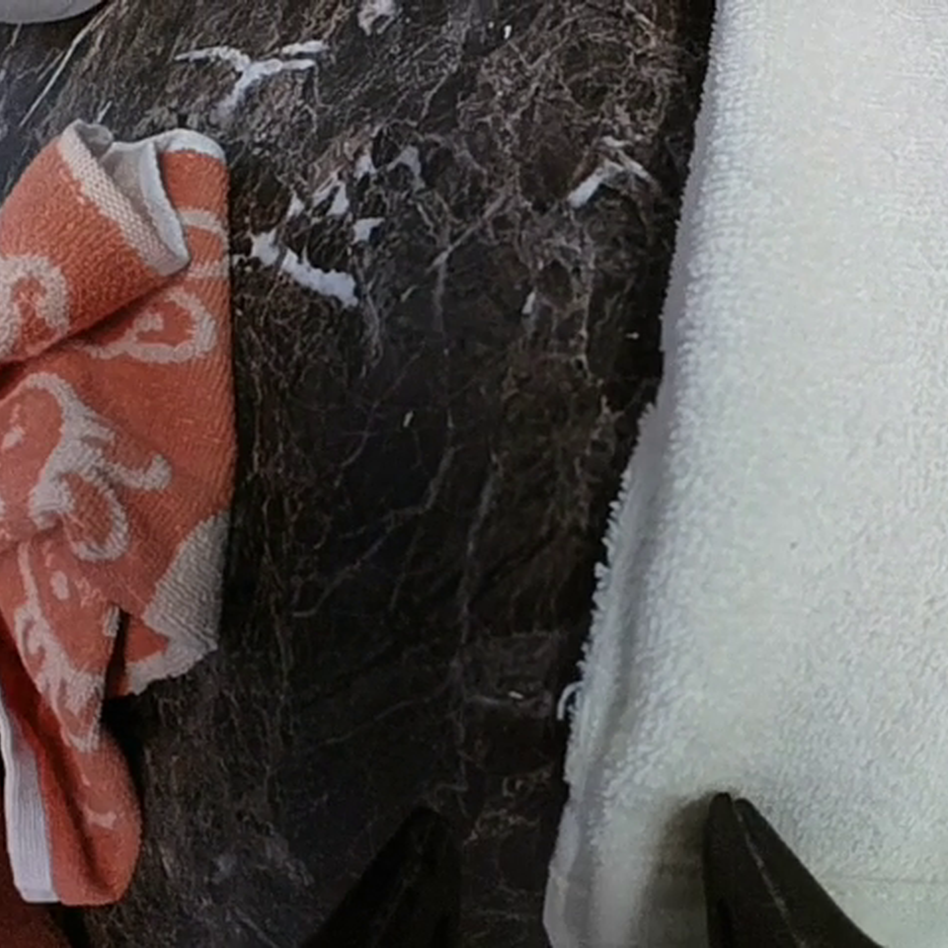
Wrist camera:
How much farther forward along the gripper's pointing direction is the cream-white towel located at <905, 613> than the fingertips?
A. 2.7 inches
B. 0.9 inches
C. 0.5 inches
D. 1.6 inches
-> C
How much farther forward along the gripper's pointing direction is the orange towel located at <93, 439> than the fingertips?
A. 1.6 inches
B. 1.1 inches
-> A
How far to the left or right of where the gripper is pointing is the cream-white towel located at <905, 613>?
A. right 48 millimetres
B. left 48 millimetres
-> A
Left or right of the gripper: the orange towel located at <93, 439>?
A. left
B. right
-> A
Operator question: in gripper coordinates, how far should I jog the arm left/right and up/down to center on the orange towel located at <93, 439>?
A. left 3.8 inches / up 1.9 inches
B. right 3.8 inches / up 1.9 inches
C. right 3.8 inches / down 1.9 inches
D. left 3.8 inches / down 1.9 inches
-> A
